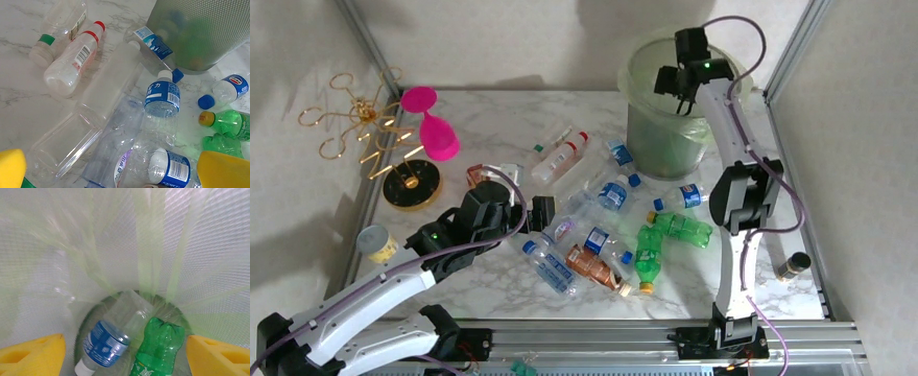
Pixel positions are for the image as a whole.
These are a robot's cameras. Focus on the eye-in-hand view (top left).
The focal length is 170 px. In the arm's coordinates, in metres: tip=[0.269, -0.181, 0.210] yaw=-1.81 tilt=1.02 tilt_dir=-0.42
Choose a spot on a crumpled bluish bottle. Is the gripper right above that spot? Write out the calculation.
Crumpled bluish bottle: at (114, 141)
Going straight down, the gripper lands at: (75, 180)
Error right in the picture ~ 0.051 m
Error up in the picture ~ 0.055 m
Picture right, in the arm's axes = (cos(yaw), sin(yaw)) = (cos(-1.81), sin(-1.81)) = (-0.237, -0.972)
Picture up, in the arm's axes = (-sin(yaw), cos(yaw)) = (0.972, -0.237)
Move = error right * picture right + error up * picture up = 0.051 * (-0.237, -0.972) + 0.055 * (0.972, -0.237) = (0.041, -0.063) m
Target = tip + move = (0.269, -0.181) + (0.041, -0.063) = (0.310, -0.244) m
Distance to move = sqrt(0.041**2 + (-0.063)**2) = 0.075 m
Lined up (within 0.02 m)? 0.075 >= 0.02, so no
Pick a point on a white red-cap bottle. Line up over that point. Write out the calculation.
White red-cap bottle: at (71, 66)
Going straight down, the gripper lands at: (75, 180)
Error right in the picture ~ -0.031 m
Error up in the picture ~ 0.168 m
Picture right, in the arm's axes = (cos(yaw), sin(yaw)) = (cos(-1.81), sin(-1.81)) = (-0.237, -0.972)
Picture up, in the arm's axes = (-sin(yaw), cos(yaw)) = (0.972, -0.237)
Move = error right * picture right + error up * picture up = -0.031 * (-0.237, -0.972) + 0.168 * (0.972, -0.237) = (0.171, -0.010) m
Target = tip + move = (0.269, -0.181) + (0.171, -0.010) = (0.440, -0.191) m
Distance to move = sqrt(0.171**2 + (-0.010)**2) = 0.171 m
Lined up to begin with (within 0.02 m)? 0.171 >= 0.02, so no
